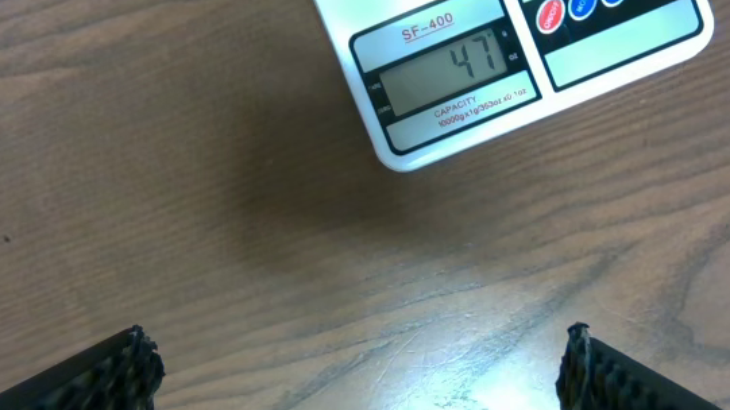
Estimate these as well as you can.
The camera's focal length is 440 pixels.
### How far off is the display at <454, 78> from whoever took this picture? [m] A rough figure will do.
0.19m

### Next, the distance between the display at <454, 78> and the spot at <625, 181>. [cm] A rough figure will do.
9cm

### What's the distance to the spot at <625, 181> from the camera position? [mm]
195mm

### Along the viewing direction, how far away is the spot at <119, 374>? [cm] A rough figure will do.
9cm

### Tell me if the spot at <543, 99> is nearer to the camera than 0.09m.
no

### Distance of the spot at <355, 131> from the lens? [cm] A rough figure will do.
20cm

